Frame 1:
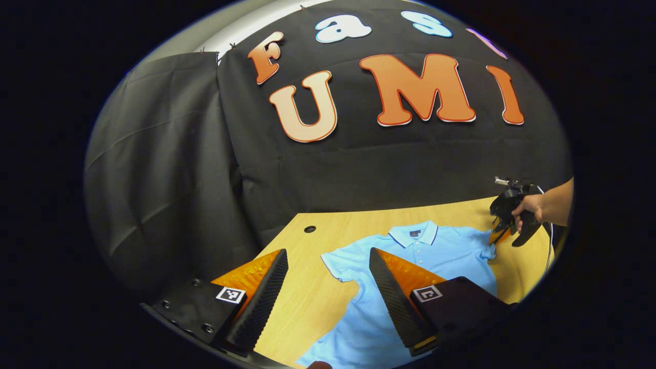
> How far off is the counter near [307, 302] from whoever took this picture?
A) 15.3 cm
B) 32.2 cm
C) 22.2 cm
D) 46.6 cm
B
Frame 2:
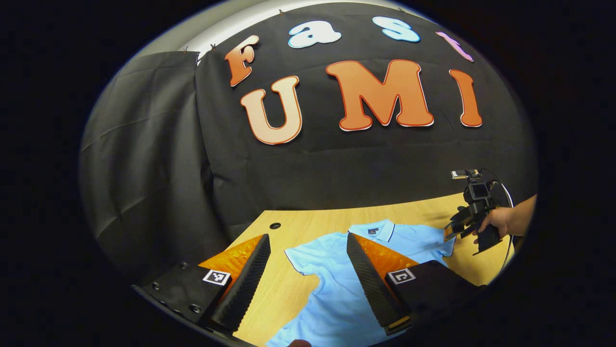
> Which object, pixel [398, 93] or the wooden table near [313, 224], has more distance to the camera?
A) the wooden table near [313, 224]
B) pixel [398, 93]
A
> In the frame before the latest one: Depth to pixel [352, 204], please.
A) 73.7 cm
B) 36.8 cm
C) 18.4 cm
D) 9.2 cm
A
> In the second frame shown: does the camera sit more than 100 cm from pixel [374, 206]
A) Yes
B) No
B
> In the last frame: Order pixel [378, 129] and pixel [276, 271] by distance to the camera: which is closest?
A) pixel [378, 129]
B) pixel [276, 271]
B
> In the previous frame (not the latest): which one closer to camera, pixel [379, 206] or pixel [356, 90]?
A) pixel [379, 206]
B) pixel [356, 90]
B
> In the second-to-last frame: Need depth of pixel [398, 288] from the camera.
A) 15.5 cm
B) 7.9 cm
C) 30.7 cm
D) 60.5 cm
B
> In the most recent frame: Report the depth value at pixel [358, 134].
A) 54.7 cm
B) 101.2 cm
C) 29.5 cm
A
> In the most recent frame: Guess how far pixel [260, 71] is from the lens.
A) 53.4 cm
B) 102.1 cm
A
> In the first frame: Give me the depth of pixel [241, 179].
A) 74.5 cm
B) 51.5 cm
A
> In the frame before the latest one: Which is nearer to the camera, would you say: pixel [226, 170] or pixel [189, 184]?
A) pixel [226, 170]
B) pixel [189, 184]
B
